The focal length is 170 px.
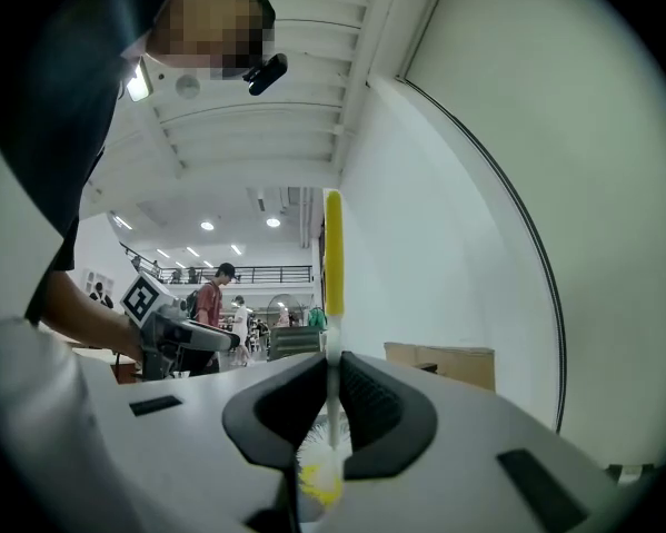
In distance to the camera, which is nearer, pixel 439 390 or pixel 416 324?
pixel 439 390

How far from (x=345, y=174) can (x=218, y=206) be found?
514.0 cm

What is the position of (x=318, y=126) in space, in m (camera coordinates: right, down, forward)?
(-0.152, -1.393, 1.392)

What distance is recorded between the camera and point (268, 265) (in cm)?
641.4

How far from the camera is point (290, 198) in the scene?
521.9 cm

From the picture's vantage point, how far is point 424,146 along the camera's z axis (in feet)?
1.591

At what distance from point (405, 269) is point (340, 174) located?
5.019 feet

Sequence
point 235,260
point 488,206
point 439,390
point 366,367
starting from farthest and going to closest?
point 235,260
point 488,206
point 366,367
point 439,390

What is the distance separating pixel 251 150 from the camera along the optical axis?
5.039ft

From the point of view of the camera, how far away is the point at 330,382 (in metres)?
0.097

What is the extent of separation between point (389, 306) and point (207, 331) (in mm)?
782

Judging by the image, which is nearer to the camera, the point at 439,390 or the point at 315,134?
the point at 439,390

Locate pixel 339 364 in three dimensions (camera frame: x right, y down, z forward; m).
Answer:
(0.004, 0.063, 0.098)

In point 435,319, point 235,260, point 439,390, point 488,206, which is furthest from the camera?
point 235,260

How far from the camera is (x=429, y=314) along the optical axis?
524mm

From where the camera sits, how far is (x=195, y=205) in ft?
14.722

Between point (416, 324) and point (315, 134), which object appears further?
point (315, 134)

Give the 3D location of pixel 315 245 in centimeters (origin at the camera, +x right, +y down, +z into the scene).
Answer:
(-69.3, -82.3, 648.0)

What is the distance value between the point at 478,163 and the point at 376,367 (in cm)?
66.3

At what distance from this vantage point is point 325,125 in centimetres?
138.7

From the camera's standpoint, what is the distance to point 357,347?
1.315 m

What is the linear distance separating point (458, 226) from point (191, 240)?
7.991 metres

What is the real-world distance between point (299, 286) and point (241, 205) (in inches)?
138.68
